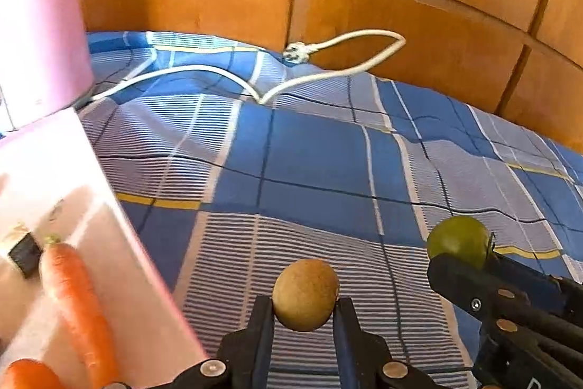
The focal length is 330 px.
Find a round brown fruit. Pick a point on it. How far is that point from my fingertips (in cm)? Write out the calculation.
Where the fingertips would meet: pixel (300, 305), depth ≈ 13.1 cm
Round brown fruit: pixel (305, 294), depth ≈ 11.1 cm
Forward = object depth − fingertip depth = 11.1 − 13.1 = -2.0 cm
Right of the fingertips ≈ 0.2 cm
Down from the fingertips ≈ -0.9 cm
Distance = √(forward² + right² + down²) = √((-2.0)² + 0.2² + (-0.9)²) = 2.2 cm
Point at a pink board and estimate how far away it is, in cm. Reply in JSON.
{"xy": [55, 170], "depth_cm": 22.3}
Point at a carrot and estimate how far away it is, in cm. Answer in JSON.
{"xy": [76, 307], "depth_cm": 12.9}
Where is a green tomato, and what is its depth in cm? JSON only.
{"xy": [458, 236], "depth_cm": 14.3}
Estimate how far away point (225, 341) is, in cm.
9.1
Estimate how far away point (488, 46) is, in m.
0.41
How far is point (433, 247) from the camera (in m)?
0.15
